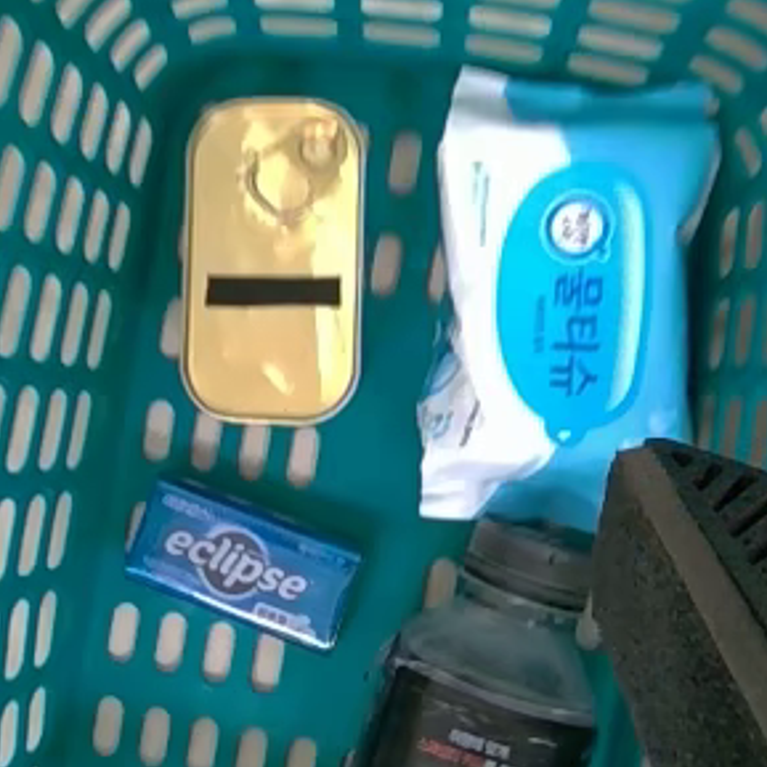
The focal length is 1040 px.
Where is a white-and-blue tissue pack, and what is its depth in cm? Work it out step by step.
Position in the image: (574, 189)
Opposite edges: (550, 519), (582, 90)
Span in the image = sqrt((582 - 550)^2 + (519 - 90)^2) = 430 px
True span: about 13.7 cm
Depth = focal length * true span / span in the image = 1040 * 13.7 / 430 = 33.1 cm
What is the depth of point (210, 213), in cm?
32.5
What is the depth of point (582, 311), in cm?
30.7
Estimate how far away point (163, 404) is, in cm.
37.8
